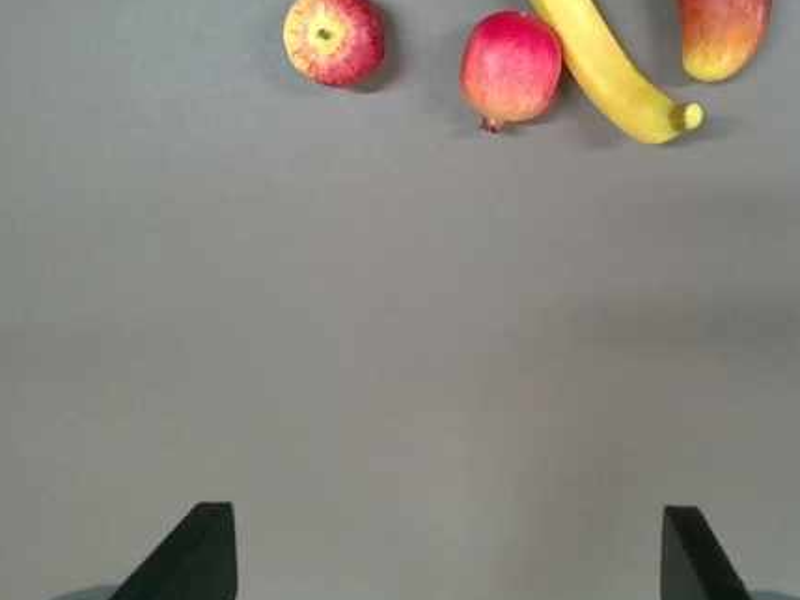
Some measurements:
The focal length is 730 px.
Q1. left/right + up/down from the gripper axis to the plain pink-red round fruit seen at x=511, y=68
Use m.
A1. It's 0.022 meters to the right and 0.173 meters up.

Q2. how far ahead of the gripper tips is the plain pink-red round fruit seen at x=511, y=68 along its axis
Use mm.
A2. It's 355 millimeters.

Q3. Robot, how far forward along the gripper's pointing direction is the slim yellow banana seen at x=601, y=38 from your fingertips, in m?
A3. Approximately 0.382 meters.

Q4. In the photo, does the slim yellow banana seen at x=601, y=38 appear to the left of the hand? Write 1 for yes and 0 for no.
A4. 0

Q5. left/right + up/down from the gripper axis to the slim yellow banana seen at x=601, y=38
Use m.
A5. The alignment correction needed for the slim yellow banana seen at x=601, y=38 in the end effector's frame is 0.088 meters to the right and 0.200 meters up.

